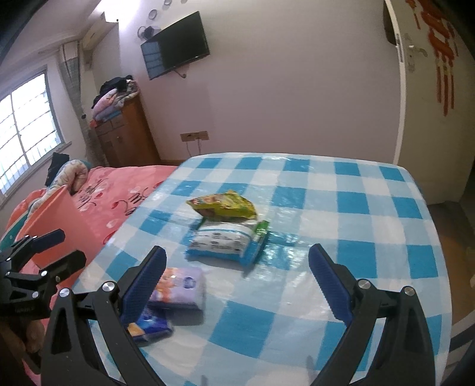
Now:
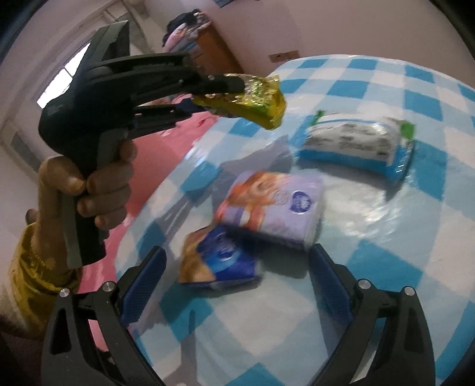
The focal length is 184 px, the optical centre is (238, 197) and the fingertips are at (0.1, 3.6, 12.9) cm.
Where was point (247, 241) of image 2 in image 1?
[159, 309]
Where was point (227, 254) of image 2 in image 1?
[149, 317]
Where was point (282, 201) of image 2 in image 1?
[179, 283]
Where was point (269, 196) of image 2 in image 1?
[171, 281]
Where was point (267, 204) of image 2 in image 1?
[170, 286]
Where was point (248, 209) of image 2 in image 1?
[159, 290]
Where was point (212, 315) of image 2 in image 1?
[147, 357]
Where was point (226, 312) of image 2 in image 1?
[157, 353]
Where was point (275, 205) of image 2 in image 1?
[175, 286]
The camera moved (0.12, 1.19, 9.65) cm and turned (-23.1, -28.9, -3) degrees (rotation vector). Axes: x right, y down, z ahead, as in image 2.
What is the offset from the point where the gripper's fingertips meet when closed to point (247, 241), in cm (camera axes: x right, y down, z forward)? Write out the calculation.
Same point in image 1: (159, 309)
Lens distortion: too large to triangulate
Depth by eye ≈ 13.9 cm
Right of the camera = (x - centre x) · depth / focal length = (247 - 238) · 13.9 / 184 = 0.7 cm
Down from the camera = (y - centre y) · depth / focal length = (241 - 197) · 13.9 / 184 = 3.3 cm
Offset = (right, down, depth) - fingertips = (0.7, 3.3, 13.9) - (0.1, 3.6, 12.9) = (0.6, -0.3, 1.0) cm
Is that point where the fingertips would close? maybe
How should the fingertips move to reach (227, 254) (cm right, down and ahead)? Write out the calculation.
Same point in image 1: (149, 317)
Lens distortion: too large to triangulate
Depth by eye ≈ 13.6 cm
Right of the camera ≈ -0.9 cm
Down from the camera ≈ 4.4 cm
Offset = (right, down, depth) - fingertips = (-0.9, 4.4, 13.6) - (0.1, 3.6, 12.9) = (-1.0, 0.8, 0.7) cm
Is that point where the fingertips would close? yes
